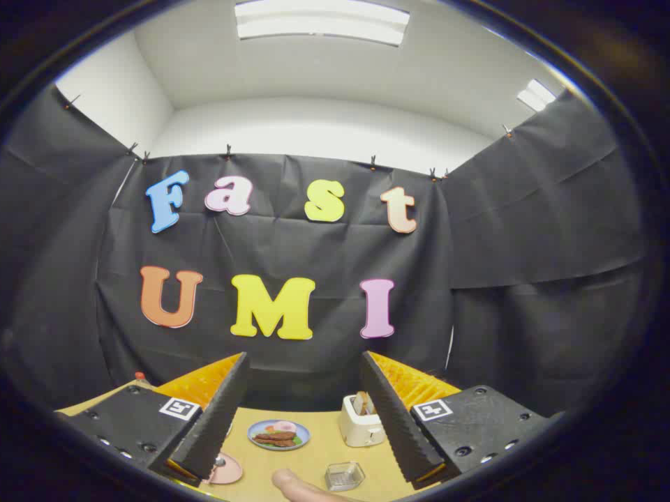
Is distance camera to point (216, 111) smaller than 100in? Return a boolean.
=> True
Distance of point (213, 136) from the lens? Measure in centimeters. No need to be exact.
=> 147cm
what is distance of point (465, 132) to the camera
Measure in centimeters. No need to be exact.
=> 188cm
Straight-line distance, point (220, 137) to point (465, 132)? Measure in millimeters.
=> 2556mm
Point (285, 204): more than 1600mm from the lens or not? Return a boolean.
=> False
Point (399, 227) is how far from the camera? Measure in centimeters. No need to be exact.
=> 110cm
